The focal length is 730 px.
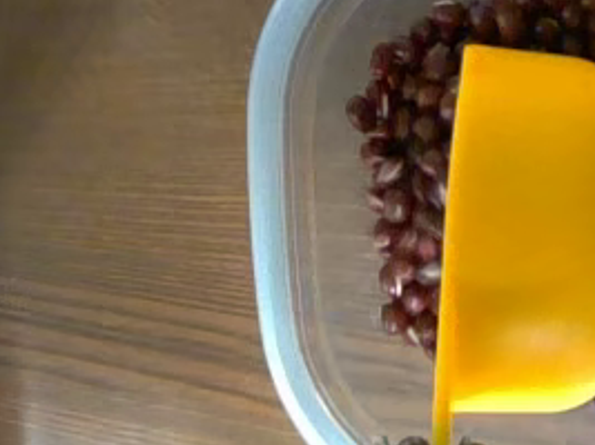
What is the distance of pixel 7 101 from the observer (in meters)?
0.302

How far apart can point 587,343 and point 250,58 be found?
6.33 inches

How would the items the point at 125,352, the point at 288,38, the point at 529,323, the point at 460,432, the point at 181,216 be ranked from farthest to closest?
the point at 125,352 → the point at 181,216 → the point at 460,432 → the point at 288,38 → the point at 529,323

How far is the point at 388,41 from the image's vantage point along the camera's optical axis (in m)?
0.147

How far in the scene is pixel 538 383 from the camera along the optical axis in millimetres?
101

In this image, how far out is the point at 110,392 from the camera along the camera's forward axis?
0.289 meters

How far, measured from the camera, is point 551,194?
10.1cm

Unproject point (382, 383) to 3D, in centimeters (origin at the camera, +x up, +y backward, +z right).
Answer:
(-4.9, -22.0, 2.6)

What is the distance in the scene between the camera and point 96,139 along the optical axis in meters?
0.277

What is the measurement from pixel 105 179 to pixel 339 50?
15.3 centimetres

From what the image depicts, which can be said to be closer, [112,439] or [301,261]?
[301,261]

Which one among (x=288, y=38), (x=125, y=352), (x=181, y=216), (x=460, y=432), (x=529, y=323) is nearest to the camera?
(x=529, y=323)

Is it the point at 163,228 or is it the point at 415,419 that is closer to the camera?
the point at 415,419

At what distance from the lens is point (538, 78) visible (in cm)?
10.8

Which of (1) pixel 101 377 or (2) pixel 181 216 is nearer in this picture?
(2) pixel 181 216

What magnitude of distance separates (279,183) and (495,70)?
50 millimetres

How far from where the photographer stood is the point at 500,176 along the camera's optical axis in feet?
0.333

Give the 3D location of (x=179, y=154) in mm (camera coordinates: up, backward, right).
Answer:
(23, -256, -38)

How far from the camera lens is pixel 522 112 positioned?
0.105 metres

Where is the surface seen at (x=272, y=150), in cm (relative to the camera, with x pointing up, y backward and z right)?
(1.4, -14.2, -0.4)

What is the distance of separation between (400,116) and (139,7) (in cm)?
14.0

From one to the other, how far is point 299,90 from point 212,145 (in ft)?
0.360

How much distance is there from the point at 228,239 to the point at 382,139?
105mm
